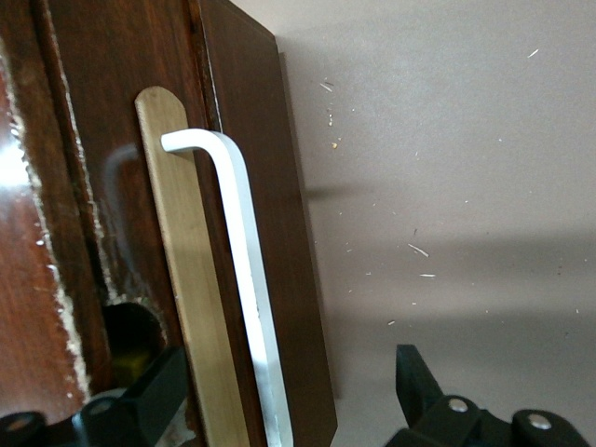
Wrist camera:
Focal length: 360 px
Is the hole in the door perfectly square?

No, the hole in the door is rounded.

Can you tell how far the spot at (453, 145) is from the camera (m)?

0.254 metres

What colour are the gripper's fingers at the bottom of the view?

The gripper's fingers are black.

What's the distance to the handle @ (245, 271) from the camera position (m)?

0.152 metres

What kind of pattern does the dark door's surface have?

Wood grain

